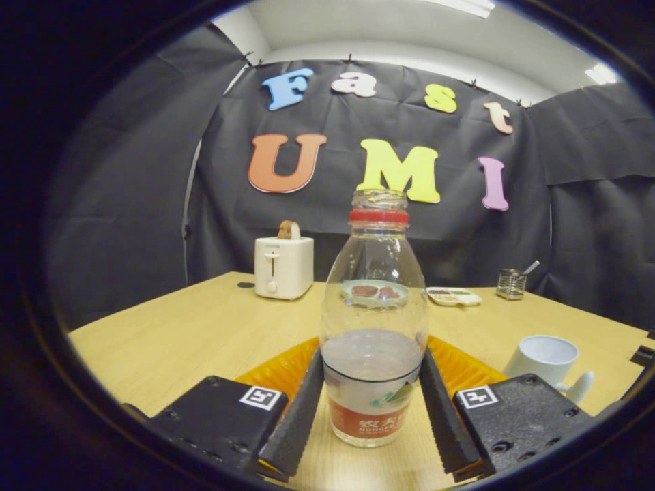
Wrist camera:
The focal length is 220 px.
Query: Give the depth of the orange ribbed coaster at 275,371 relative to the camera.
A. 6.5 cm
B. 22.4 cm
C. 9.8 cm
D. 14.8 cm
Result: C
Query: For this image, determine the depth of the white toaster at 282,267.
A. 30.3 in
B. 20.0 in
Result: B
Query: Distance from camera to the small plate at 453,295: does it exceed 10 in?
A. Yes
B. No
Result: A
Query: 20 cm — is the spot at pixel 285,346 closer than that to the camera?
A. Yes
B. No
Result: B
